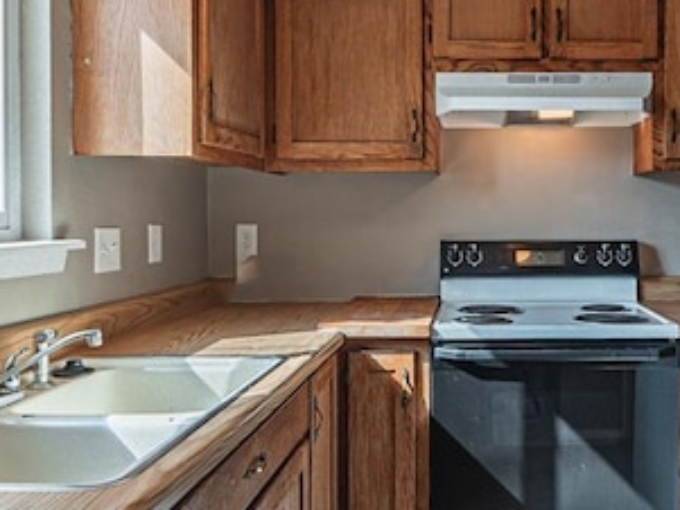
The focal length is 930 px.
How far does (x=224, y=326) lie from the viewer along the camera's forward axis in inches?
107

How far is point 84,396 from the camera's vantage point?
1877mm

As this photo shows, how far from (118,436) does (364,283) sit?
72.3 inches

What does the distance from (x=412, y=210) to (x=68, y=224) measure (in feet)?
4.46

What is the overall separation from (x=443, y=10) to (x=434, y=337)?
1.05 meters

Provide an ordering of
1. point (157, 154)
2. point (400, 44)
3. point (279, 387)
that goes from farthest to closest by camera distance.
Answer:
point (400, 44) → point (157, 154) → point (279, 387)

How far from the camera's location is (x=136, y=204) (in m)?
2.66

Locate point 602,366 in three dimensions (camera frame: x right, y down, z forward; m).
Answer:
(0.74, 0.32, 2.55)

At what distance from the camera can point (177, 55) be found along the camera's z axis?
231 centimetres

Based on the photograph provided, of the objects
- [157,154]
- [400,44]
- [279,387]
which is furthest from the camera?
[400,44]

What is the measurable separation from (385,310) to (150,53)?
1121 millimetres

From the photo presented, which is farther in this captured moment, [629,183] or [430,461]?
[629,183]

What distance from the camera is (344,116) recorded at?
299cm

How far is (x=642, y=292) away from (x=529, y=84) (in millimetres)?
904

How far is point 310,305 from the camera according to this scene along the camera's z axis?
3.26 meters

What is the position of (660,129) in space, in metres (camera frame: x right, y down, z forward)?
(1.02, -0.40, 2.87)

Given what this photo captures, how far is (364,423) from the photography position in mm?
2678

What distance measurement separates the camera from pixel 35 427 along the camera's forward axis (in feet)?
5.13

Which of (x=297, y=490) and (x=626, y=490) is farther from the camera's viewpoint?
(x=626, y=490)

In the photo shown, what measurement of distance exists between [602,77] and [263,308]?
53.0 inches

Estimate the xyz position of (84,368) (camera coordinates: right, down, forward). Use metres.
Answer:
(-0.51, 0.24, 1.99)

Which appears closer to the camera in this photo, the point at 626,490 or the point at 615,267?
the point at 626,490

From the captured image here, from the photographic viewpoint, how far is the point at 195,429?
140 centimetres
